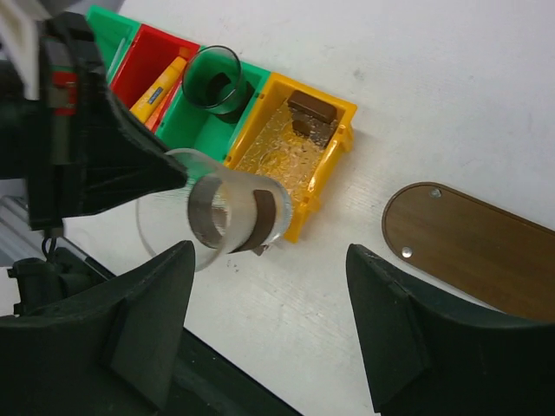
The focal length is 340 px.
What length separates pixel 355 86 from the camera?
474 mm

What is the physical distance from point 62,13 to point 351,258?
0.572 ft

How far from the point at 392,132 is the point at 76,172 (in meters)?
0.383

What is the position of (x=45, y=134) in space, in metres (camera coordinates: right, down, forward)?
(-0.100, -0.031, 0.147)

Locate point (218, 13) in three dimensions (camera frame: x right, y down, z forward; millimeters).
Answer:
(-95, -324, 567)

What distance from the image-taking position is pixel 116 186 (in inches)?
8.39

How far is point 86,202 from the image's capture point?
0.660 ft

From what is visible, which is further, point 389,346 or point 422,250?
point 422,250

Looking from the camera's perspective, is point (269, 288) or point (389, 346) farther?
point (269, 288)

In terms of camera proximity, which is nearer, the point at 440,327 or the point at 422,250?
the point at 440,327

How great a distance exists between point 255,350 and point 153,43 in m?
0.489

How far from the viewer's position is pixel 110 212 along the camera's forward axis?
0.582 metres

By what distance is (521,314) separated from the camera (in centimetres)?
35.5

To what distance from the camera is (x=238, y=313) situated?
1.583 ft

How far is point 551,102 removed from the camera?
0.394 m

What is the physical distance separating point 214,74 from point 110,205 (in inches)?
12.10

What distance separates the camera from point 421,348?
73 millimetres

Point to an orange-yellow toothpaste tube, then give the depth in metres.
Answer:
[160,87], 0.538 metres
